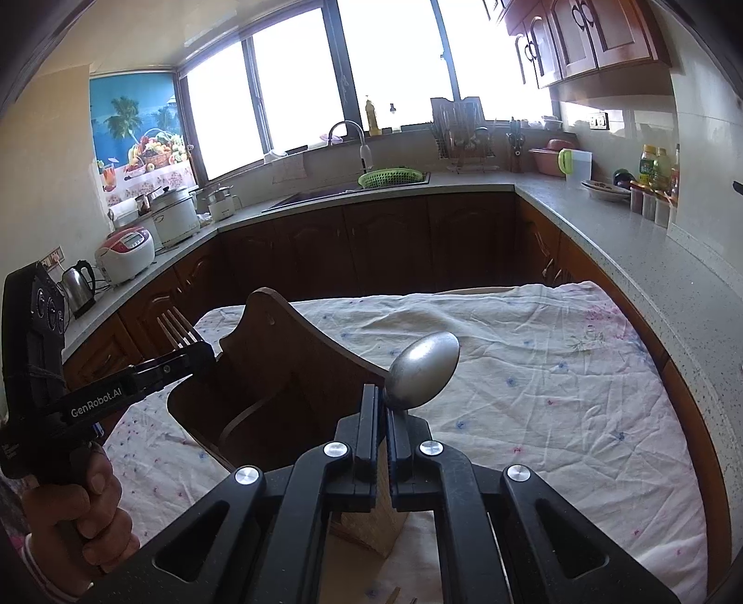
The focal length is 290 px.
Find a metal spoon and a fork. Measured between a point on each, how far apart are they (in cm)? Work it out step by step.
Metal spoon: at (421, 370), depth ≈ 10.1 cm
Fork: at (181, 334), depth ≈ 17.0 cm
Difference in the image plane ≈ 15.6 cm
Depth difference = 17.0 − 10.1 = 6.9 cm
Straight-line distance = √(difference in the image plane² + depth difference²) = √(15.6² + 6.9²) = 17.1 cm
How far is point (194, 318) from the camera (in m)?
1.150
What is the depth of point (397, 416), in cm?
9.9
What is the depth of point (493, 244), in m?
1.077
